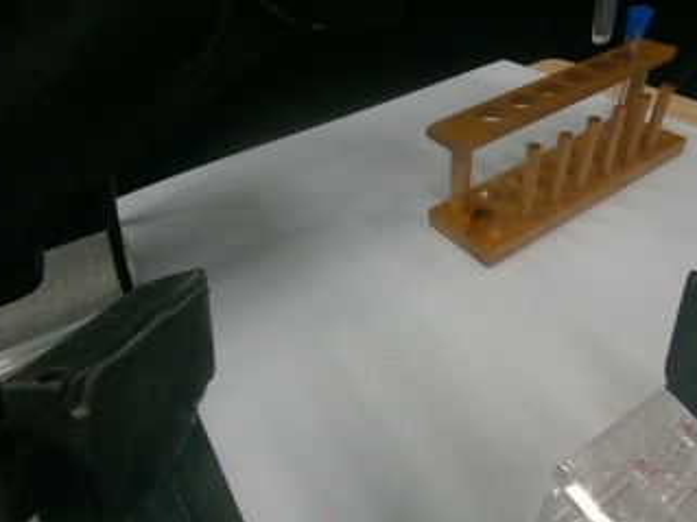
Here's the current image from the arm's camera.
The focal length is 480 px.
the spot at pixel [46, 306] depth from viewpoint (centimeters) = 134.2
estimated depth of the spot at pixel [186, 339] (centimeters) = 7.9
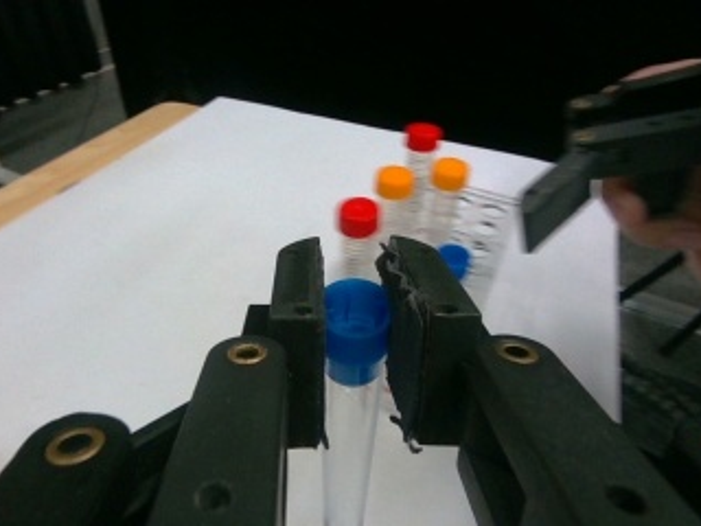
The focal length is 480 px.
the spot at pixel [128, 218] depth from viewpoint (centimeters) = 42.4
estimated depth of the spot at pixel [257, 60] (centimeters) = 115.4
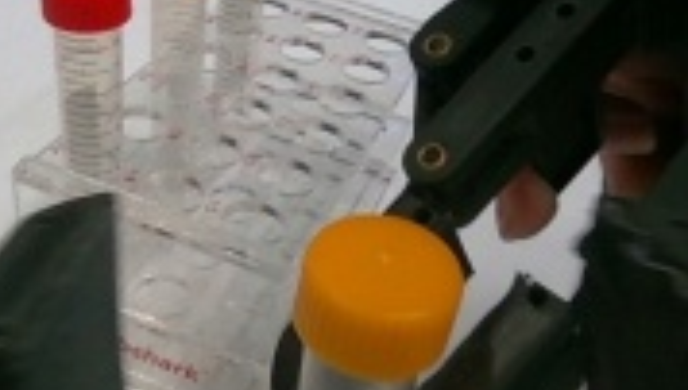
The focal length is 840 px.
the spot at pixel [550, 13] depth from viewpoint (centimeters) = 15.2
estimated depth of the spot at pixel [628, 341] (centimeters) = 8.7
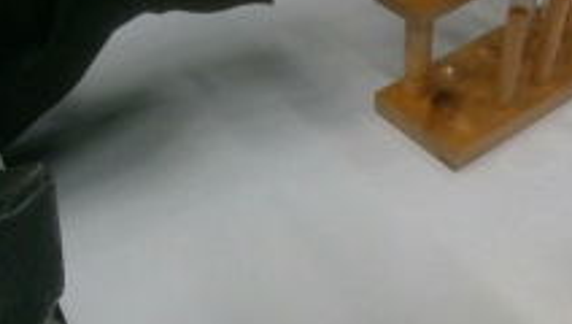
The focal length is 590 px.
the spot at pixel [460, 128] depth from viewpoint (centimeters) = 31.5
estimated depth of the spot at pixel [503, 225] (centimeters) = 28.6
